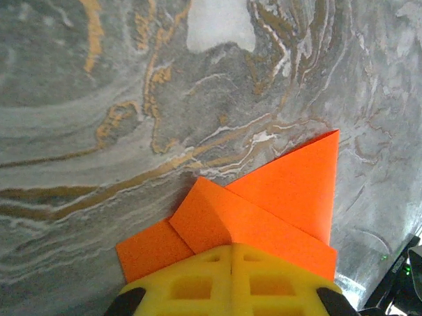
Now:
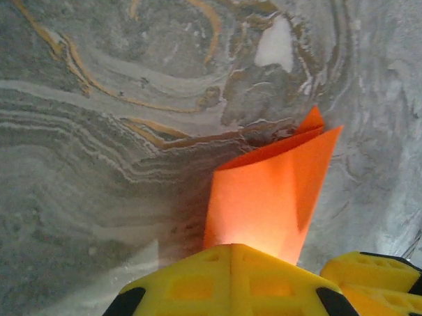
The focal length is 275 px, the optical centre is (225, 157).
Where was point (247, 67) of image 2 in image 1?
[176, 58]
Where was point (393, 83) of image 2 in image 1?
[404, 35]
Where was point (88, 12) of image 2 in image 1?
out of view
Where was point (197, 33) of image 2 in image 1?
[50, 19]
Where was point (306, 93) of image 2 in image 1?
[286, 75]
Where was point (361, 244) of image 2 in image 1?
[384, 222]
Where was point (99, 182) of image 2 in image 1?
out of view
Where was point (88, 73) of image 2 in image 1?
out of view
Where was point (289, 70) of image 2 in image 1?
[251, 48]
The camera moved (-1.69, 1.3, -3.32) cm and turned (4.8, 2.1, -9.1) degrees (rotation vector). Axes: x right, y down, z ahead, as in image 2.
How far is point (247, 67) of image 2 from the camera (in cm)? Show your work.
Same point in image 1: (176, 58)
Lens distortion: small
Corrected for the turn = (176, 58) rotated by (-4.8, -2.1, 9.1) degrees = (181, 76)
Shift in x = 181 - 247 = -66 px
Pixels from centre = 181 - 225 = -44 px
Depth = (focal length × move right - pixels from centre × move ahead) / shift = (275 × (-1.69) - (-44) × (-3.32)) / (-66) = (-464.75 - 146.08) / (-66) = -610.83 / (-66) = 9.3 cm
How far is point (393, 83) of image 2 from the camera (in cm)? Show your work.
Same point in image 1: (404, 35)
Lens distortion: small
Corrected for the turn = (404, 35) rotated by (-4.8, -2.1, 9.1) degrees = (400, 91)
Shift in y = 91 - 83 = 8 px, too small to triangulate
Depth ≈ 18.3 cm
